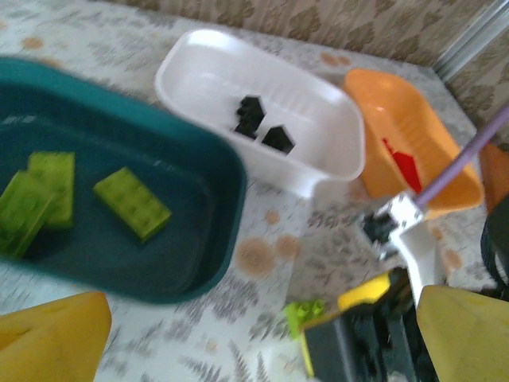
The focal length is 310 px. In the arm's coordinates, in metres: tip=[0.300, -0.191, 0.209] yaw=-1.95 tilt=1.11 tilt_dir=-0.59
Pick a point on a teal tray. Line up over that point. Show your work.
Teal tray: pixel (214, 231)
Going straight down, the gripper lands at: (167, 369)
Gap right in the image ≈ 0.025 m
Gap up in the image ≈ 0.116 m
Image right, in the arm's axes = (cos(yaw), sin(yaw)) = (cos(-1.95), sin(-1.95)) = (-0.370, -0.929)
Image up, in the arm's axes = (-sin(yaw), cos(yaw)) = (0.929, -0.370)
Move = gap right × image right + gap up × image up = 0.025 × (-0.370, -0.929) + 0.116 × (0.929, -0.370) = (0.099, -0.066) m
New position = tip + move = (0.300, -0.191) + (0.099, -0.066) = (0.399, -0.257) m
Distance to move = √(0.099² + (-0.066)²) = 0.119 m
Lined up before moving (within 0.02 m)? 0.119 ≥ 0.02, so no
